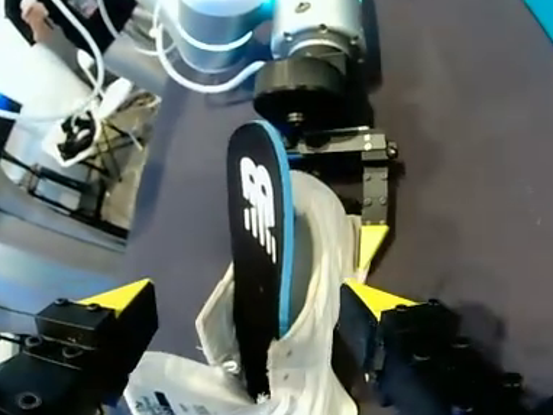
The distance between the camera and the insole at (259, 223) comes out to 6.9 inches.
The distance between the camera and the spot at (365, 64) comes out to 12.5 inches.
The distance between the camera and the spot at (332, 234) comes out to 8.1 inches.
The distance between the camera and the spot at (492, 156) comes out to 8.5 inches.
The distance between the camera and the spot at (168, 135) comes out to 19.6 inches.
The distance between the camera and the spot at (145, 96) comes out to 90.3 inches.
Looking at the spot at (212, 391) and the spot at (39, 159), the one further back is the spot at (39, 159).
